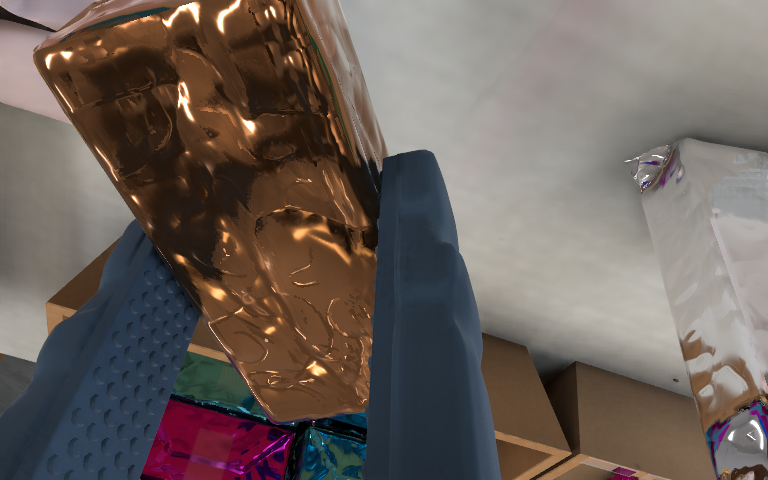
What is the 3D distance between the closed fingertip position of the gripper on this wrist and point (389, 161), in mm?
12

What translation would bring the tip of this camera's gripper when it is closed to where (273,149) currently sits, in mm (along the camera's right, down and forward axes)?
(-22, -7, -27)

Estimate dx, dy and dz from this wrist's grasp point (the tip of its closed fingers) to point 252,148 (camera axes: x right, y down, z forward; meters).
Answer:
(-0.026, -0.007, -0.027)

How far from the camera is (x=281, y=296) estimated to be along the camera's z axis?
0.433ft

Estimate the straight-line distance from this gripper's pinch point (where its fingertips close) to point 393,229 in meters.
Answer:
0.029

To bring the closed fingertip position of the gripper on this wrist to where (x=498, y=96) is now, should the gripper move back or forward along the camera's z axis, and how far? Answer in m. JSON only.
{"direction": "forward", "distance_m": 0.086}

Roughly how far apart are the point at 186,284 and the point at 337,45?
0.193 ft

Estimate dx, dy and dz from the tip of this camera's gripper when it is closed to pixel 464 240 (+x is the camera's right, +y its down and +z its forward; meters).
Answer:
(0.035, 0.010, 0.144)

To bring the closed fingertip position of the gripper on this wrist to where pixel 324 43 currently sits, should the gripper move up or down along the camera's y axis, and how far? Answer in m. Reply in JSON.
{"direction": "up", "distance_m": 0.025}

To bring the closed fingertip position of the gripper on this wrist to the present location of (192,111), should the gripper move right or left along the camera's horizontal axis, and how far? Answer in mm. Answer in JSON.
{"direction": "left", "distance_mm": 35}

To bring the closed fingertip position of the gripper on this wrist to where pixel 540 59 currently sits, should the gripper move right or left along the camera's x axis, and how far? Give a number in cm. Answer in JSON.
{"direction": "right", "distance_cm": 5.2}

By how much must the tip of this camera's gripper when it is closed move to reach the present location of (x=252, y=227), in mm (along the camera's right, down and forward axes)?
(-28, 7, -16)

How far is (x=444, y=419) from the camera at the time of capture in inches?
2.89

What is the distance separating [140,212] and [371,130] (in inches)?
1.93

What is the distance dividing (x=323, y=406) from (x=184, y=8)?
0.325 ft

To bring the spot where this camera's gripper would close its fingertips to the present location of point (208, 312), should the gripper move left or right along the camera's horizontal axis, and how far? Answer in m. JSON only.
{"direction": "left", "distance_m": 0.041}

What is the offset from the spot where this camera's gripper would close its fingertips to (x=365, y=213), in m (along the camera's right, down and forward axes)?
(-0.006, 0.004, -0.019)

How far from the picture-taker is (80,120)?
4.20 inches

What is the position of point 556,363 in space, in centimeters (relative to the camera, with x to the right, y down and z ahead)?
(9.8, 7.0, 34.8)

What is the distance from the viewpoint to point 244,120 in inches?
4.19
